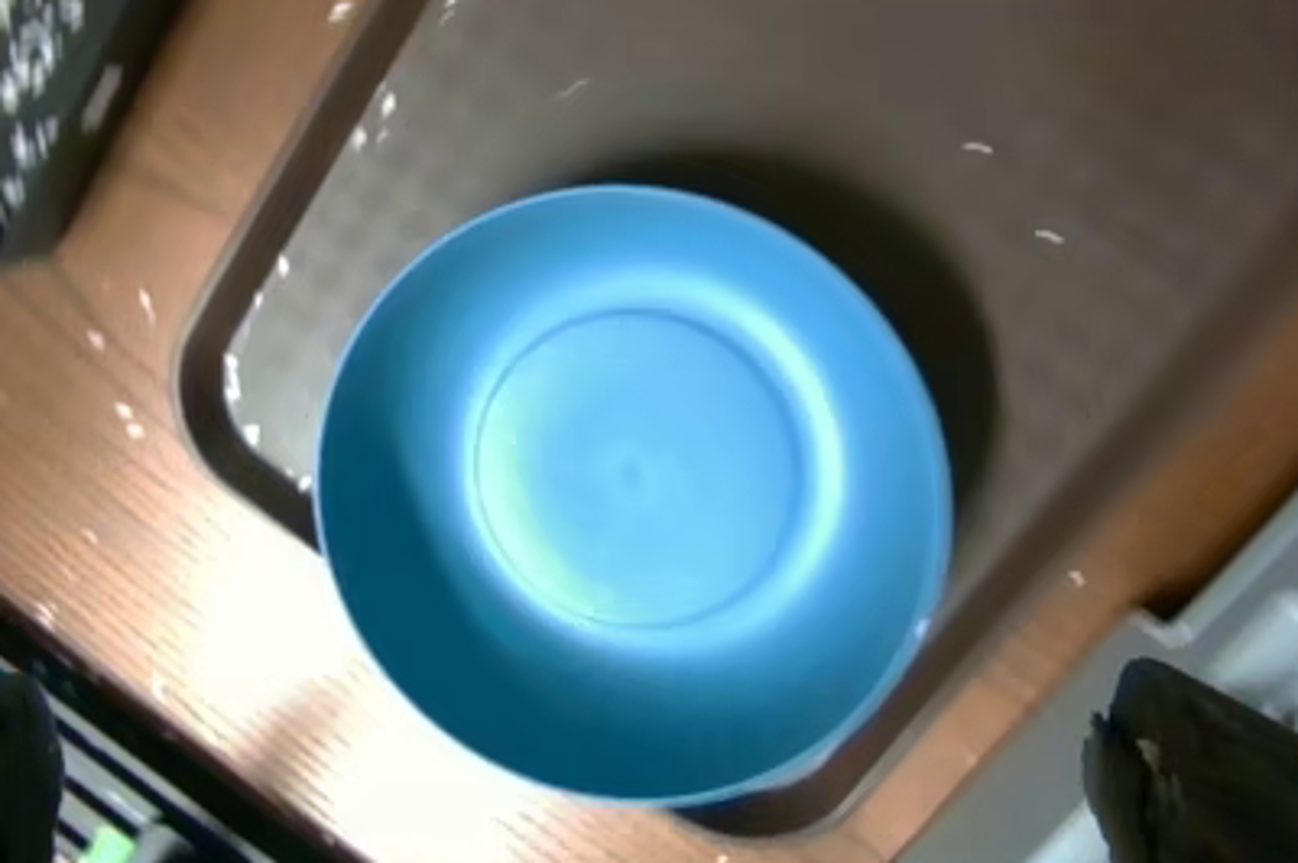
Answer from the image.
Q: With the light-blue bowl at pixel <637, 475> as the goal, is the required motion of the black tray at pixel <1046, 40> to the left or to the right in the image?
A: left
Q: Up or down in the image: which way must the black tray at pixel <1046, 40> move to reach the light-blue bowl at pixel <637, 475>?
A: down
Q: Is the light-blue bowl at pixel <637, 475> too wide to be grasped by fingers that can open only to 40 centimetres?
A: no
